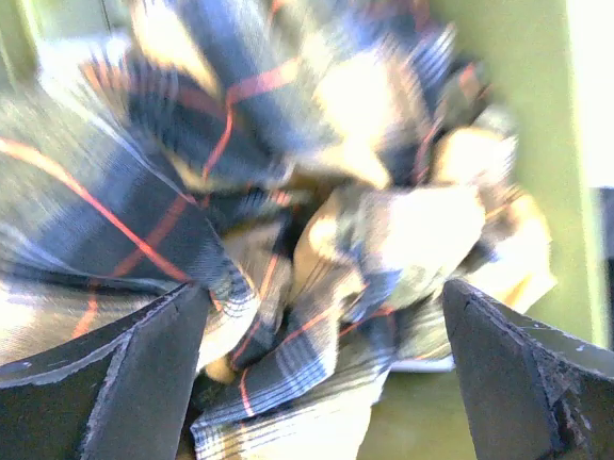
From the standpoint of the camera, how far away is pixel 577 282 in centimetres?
20.8

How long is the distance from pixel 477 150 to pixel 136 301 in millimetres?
171

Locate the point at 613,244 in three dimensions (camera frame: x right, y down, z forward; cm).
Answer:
(31.9, 1.5, 41.6)

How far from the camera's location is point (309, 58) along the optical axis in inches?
6.33

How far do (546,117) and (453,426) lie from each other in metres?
0.191

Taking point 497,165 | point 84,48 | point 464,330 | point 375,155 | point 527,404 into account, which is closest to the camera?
point 527,404

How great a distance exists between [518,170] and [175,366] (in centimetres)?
19.8

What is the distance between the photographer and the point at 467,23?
0.766 feet

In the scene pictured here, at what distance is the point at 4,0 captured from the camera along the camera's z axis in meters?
0.231

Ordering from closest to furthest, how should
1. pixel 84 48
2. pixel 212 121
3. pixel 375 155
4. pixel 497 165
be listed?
1. pixel 212 121
2. pixel 375 155
3. pixel 497 165
4. pixel 84 48

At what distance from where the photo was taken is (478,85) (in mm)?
225

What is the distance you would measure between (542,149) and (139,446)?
216mm

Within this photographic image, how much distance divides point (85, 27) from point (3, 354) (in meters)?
0.211

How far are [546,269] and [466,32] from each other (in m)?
0.141

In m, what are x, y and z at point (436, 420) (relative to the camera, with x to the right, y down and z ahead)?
(0.084, 0.124, 0.264)

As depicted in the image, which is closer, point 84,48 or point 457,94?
point 457,94

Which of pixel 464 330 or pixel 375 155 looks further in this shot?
pixel 375 155

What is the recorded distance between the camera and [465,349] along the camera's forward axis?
0.401 feet

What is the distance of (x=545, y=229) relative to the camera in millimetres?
218

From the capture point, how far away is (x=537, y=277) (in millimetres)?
204

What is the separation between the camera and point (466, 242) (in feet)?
0.610

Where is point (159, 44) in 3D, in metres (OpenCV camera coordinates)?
(-0.051, -0.065, 0.147)

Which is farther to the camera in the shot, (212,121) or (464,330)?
(212,121)
